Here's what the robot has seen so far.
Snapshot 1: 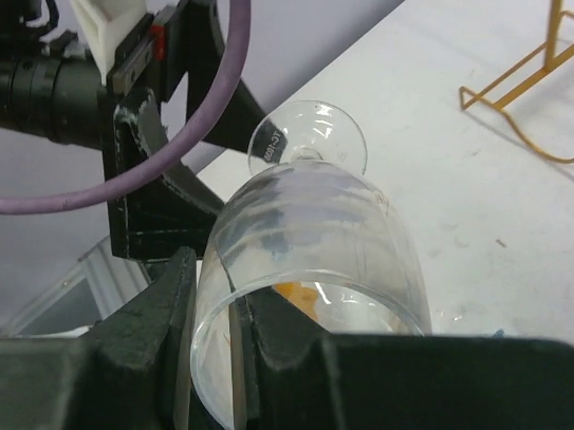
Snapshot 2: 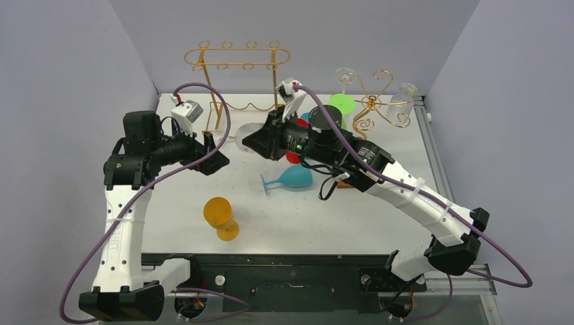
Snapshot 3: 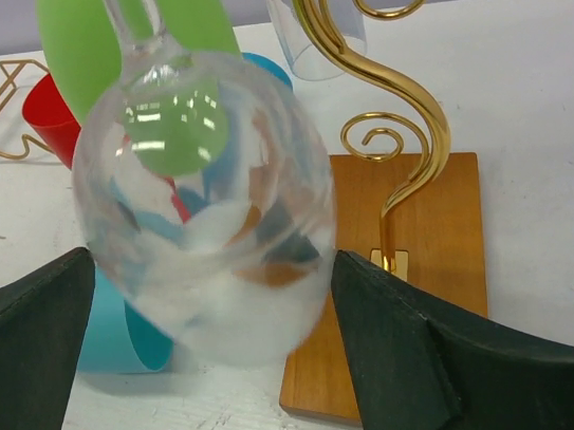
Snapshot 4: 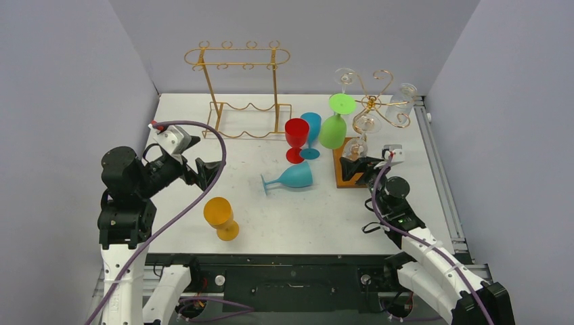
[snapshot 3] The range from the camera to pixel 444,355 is 8.3 centimeters.
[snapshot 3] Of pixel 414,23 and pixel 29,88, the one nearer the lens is pixel 414,23.
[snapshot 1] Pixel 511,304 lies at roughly 51.4 centimeters from the camera.
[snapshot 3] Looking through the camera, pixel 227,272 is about 12.5 centimeters away.
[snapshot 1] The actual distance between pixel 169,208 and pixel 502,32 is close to 63.1 centimeters.
